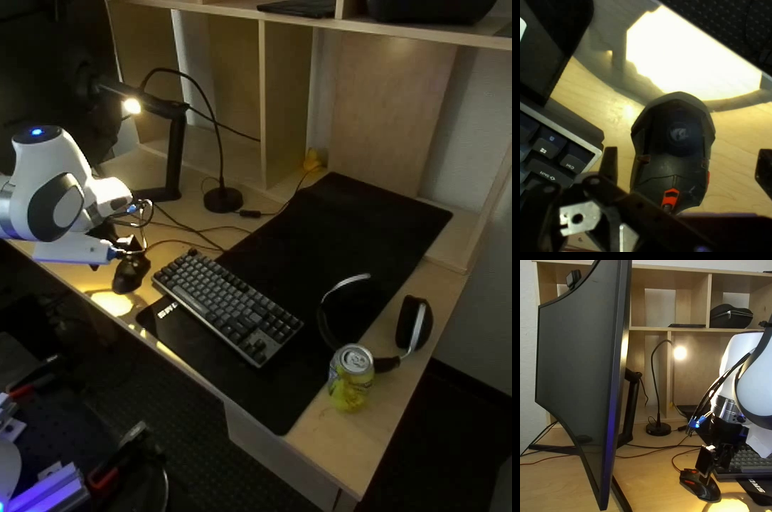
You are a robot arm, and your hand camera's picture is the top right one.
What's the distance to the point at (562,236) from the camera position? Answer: 10.7 centimetres
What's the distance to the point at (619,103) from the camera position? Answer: 21.2 centimetres
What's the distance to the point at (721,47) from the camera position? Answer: 19.1 centimetres
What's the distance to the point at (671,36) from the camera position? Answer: 18.6 centimetres
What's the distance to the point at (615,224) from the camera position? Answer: 9.4 centimetres
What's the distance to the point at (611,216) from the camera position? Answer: 9.4 centimetres
